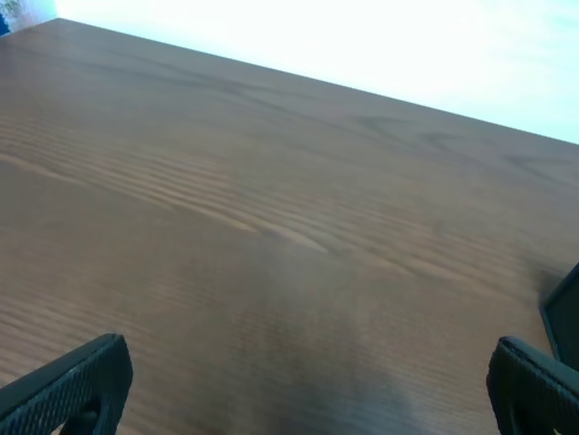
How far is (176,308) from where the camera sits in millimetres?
270

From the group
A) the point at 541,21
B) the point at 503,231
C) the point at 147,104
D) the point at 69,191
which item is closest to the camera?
the point at 69,191

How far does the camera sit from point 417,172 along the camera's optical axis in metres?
0.437

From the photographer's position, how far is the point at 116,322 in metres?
0.257

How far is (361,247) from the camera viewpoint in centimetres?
33.6

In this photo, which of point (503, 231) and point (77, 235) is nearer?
point (77, 235)

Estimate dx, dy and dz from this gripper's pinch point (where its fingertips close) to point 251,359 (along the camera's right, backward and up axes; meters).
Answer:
(-0.027, -0.153, -0.056)

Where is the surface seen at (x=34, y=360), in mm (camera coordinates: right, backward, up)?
(-148, -233, -83)

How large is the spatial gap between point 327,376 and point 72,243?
210 mm

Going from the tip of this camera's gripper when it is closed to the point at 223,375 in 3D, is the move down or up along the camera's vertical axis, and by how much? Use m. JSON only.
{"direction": "down", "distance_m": 0.062}

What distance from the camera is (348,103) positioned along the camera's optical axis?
0.545 m

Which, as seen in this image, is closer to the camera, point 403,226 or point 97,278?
point 97,278

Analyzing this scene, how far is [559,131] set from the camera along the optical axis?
574 millimetres

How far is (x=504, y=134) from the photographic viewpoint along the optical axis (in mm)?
541

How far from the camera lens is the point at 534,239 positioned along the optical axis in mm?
374

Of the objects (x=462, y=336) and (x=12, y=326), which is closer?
(x=12, y=326)

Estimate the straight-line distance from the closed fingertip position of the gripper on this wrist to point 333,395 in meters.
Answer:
0.162

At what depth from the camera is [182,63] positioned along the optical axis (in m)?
0.572

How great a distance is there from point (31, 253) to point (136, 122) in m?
0.199

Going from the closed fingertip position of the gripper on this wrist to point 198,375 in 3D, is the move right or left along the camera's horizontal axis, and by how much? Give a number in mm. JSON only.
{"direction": "left", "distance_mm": 58}

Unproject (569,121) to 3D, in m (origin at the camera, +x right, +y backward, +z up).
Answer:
(0.421, -0.564, 0.144)

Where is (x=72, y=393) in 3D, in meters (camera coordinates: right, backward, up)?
(-0.041, -0.076, -0.034)

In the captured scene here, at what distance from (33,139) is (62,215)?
123mm

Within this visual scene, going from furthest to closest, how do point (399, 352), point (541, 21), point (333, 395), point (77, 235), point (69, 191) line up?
point (541, 21) → point (69, 191) → point (77, 235) → point (399, 352) → point (333, 395)

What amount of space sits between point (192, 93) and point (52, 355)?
1.192ft

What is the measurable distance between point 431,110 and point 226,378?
0.483m

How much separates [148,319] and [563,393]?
24.3 cm
